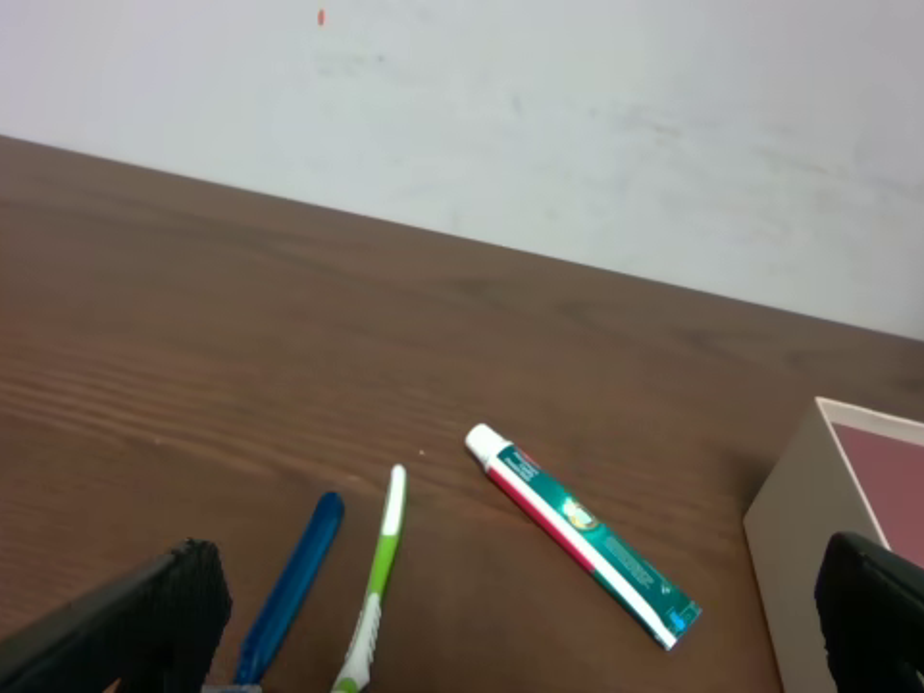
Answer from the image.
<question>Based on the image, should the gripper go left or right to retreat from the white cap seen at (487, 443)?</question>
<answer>right</answer>
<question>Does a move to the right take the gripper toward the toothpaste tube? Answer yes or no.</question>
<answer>yes</answer>
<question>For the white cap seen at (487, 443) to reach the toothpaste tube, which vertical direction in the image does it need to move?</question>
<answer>down</answer>
